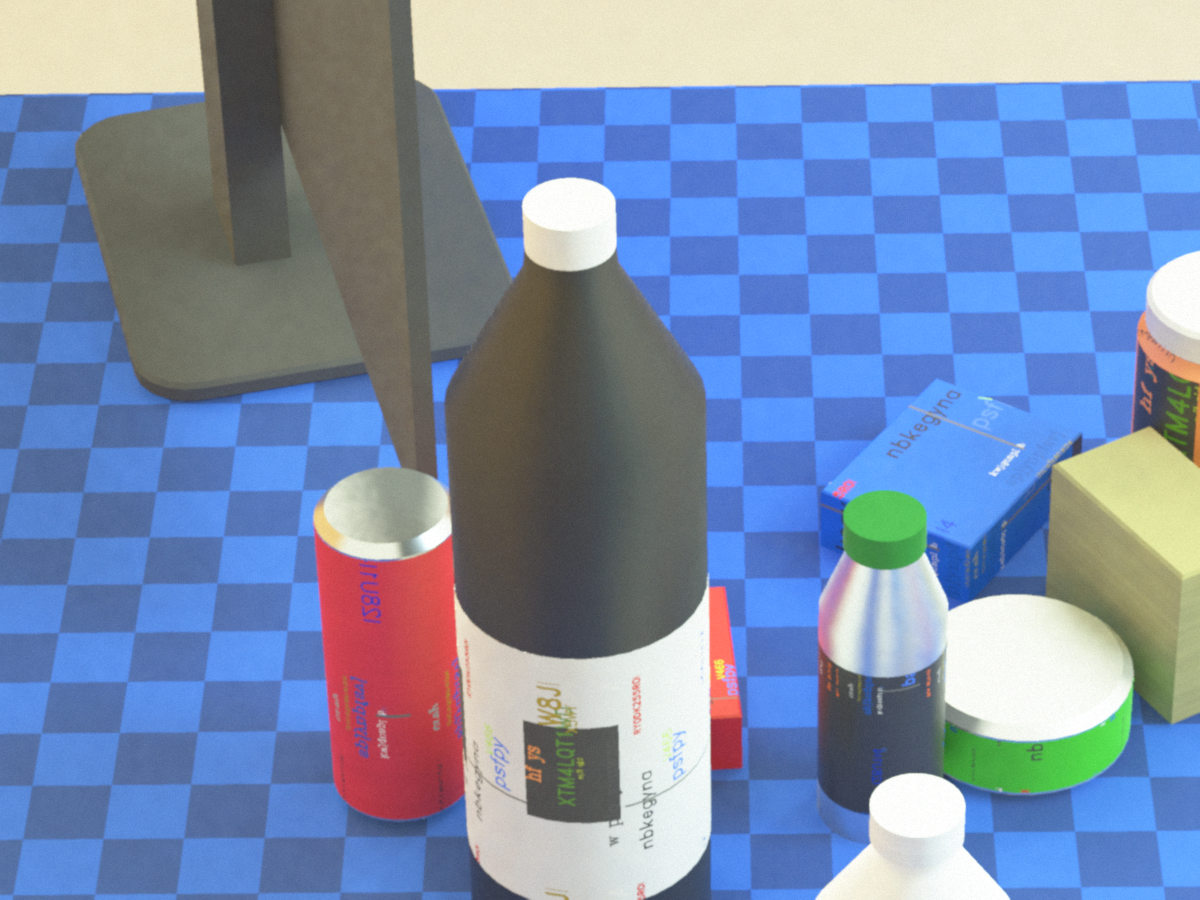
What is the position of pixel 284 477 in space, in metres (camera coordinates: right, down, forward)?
(-0.131, 0.011, 1.829)

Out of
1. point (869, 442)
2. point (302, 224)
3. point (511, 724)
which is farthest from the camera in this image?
point (302, 224)

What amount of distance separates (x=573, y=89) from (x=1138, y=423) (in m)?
0.427

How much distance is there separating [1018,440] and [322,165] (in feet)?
0.998

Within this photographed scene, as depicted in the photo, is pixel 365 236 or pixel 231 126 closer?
pixel 365 236

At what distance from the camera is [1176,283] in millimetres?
1713

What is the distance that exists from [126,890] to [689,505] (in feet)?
0.966

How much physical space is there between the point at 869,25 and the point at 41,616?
1992 mm

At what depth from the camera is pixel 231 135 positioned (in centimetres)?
189.4

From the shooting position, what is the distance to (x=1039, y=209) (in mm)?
1973

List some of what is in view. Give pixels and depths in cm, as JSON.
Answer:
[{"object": "box", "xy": [960, 480], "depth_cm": 176.9}]

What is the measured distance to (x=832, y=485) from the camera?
1.769 metres

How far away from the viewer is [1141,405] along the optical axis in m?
1.727

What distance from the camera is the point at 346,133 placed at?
170.7cm

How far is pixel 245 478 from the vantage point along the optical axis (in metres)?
1.829

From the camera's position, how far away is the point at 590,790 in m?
1.526

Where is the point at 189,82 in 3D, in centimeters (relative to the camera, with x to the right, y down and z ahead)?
(-33.6, -30.1, 361.0)

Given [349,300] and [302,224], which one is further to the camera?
[302,224]
